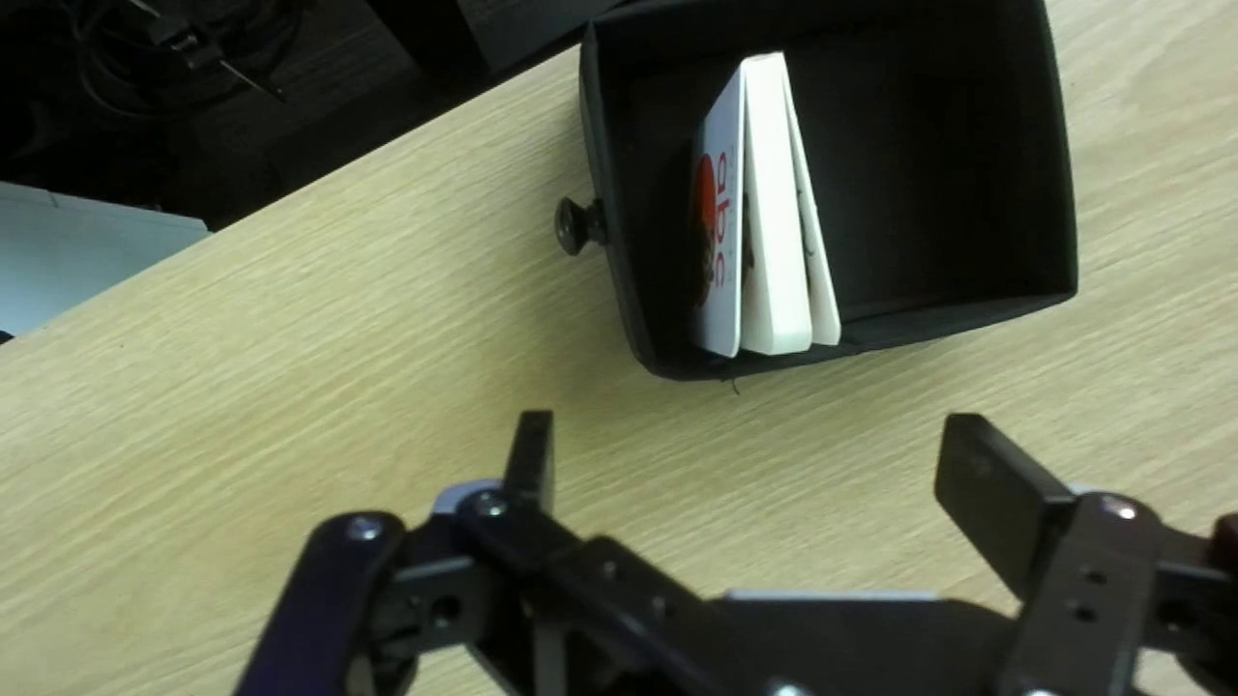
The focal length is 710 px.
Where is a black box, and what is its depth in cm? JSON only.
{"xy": [926, 90], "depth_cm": 30.8}
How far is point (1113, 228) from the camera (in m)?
0.319
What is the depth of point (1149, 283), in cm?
32.1
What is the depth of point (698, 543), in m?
0.330
